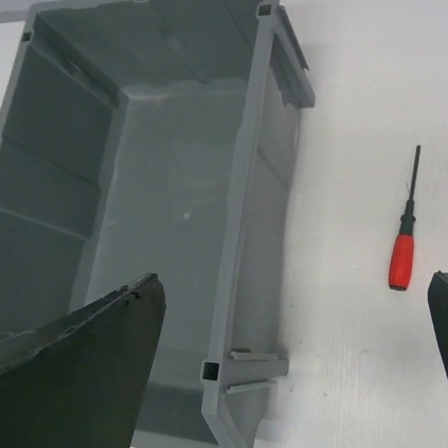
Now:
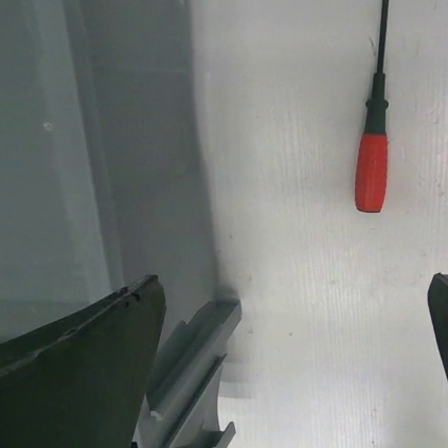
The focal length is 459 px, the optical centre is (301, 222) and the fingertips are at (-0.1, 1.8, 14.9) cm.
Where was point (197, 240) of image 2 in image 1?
[271, 293]
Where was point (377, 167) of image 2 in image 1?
[406, 256]
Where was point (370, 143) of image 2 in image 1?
[402, 240]
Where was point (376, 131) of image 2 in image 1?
[406, 234]
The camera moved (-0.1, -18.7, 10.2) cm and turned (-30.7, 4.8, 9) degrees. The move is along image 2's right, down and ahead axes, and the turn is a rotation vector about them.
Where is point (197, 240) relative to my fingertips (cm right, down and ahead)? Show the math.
Match in image 1: (271, 293)
Lens distortion: small
Without the rotation = (271, 293) rotated by (30.7, -4.8, -9) degrees = (220, 46)
Disparity in y = 46 - 240 = -194 px
Pixels from centre = 46 - 222 = -176 px
Depth = (focal length · move down - pixels from centre · move ahead) / disparity = (459 · (-18.7) - (-176) · 10.2) / (-194) = (-8583.3 - (-1795.2)) / (-194) = -6788.1 / (-194) = 35.0 cm
Right of the camera = (x - centre x) · depth / focal length = (197 - 301) · 35.0 / 459 = -7.9 cm
Down from the camera = (y - centre y) · depth / focal length = (240 - 222) · 35.0 / 459 = 1.4 cm
From the fingertips = (right, down, depth) - fingertips = (-7.9, 1.4, 35.0) - (-0.1, 1.8, 14.9) = (-7.8, -0.4, 20.1) cm
Would closing now pinch that exact spot? no
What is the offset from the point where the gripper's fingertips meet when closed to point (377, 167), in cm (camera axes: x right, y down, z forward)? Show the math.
Match in image 1: (406, 256)
Lens distortion: small
Without the rotation = (406, 256) rotated by (30.7, -4.8, -9) degrees = (359, -21)
Disparity in y = -21 - 167 = -188 px
Pixels from centre = -21 - 222 = -243 px
Depth = (focal length · move down - pixels from centre · move ahead) / disparity = (459 · (-18.7) - (-243) · 10.2) / (-188) = (-8583.3 - (-2478.6)) / (-188) = -6104.7 / (-188) = 32.5 cm
Right of the camera = (x - centre x) · depth / focal length = (377 - 301) · 32.5 / 459 = 5.4 cm
Down from the camera = (y - centre y) · depth / focal length = (167 - 222) · 32.5 / 459 = -3.9 cm
From the fingertips = (right, down, depth) - fingertips = (5.4, -3.9, 32.5) - (-0.1, 1.8, 14.9) = (5.5, -5.7, 17.6) cm
Would closing now pinch that exact spot? no
